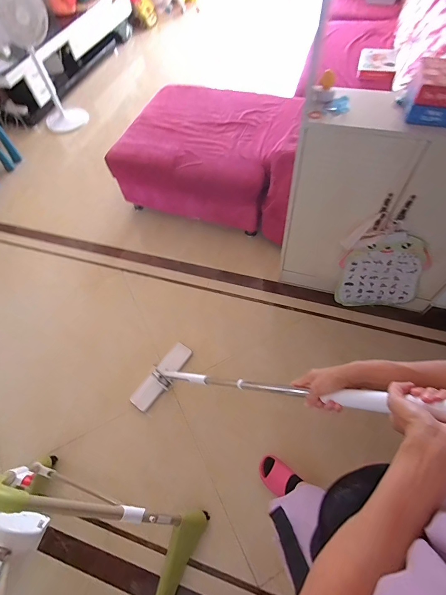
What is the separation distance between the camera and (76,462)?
4.181 feet

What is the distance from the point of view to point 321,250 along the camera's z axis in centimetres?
131.0

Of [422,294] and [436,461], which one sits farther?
[422,294]

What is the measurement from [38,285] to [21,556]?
1.296 metres

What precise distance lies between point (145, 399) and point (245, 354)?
51.1 centimetres

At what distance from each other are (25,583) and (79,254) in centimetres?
149.0

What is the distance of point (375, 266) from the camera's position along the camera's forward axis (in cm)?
133.6

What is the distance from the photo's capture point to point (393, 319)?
1524 millimetres

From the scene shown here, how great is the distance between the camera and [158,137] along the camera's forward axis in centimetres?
168.3

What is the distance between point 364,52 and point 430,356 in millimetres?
1928

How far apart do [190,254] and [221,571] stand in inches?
60.58

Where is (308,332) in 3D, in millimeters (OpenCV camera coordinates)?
(434, 178, 1544)

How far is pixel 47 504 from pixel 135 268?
1.221 m

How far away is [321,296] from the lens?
5.207 feet

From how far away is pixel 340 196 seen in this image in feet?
3.596

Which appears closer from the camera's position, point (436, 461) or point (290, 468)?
point (436, 461)

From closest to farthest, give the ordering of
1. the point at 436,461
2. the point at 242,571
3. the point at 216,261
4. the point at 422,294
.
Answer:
the point at 436,461 → the point at 242,571 → the point at 422,294 → the point at 216,261

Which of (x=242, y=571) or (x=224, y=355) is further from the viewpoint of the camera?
(x=224, y=355)

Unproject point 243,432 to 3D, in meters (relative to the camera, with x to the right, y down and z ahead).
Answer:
(0.086, 0.567, 1.287)

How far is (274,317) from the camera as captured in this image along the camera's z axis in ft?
5.181

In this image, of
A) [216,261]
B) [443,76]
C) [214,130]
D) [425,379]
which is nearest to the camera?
[425,379]

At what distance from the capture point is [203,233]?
1.910 meters

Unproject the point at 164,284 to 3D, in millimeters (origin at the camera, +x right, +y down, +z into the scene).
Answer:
(-320, -71, 1670)
